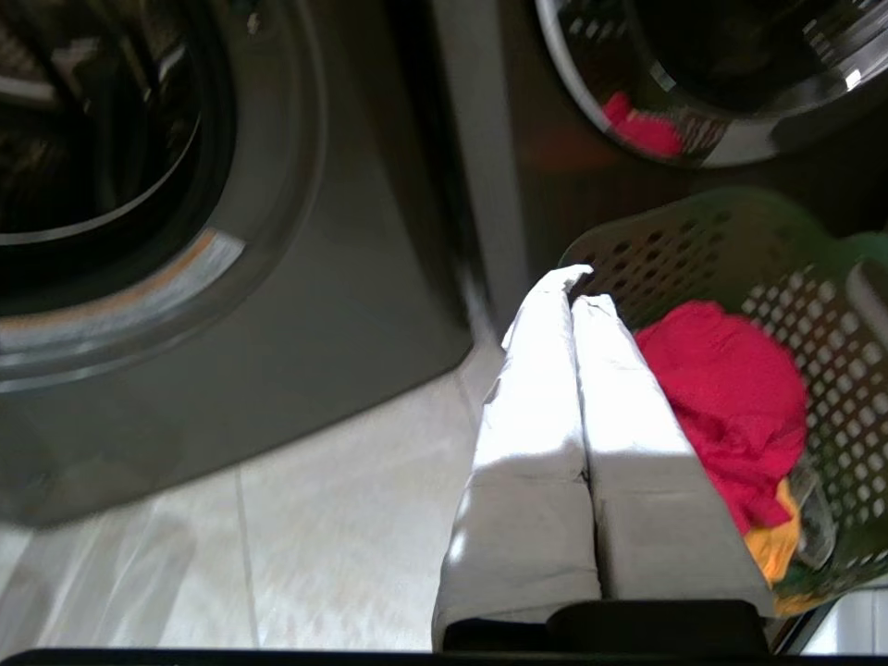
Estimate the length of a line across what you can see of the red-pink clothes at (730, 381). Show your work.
Actual size ~ 22.5 cm
Edges: (688, 302), (782, 478)
Size in the image = sqrt((782 - 688)**2 + (478 - 302)**2) = 200 px
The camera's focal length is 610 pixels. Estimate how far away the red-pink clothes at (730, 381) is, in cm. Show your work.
Depth = focal length * actual size / size in the image = 610 * 22.5 / 200 = 68.6 cm
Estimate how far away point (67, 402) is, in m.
0.61
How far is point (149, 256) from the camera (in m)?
0.56
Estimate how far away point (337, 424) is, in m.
0.86
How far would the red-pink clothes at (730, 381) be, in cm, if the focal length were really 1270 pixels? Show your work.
Depth = focal length * actual size / size in the image = 1270 * 22.5 / 200 = 142.9 cm
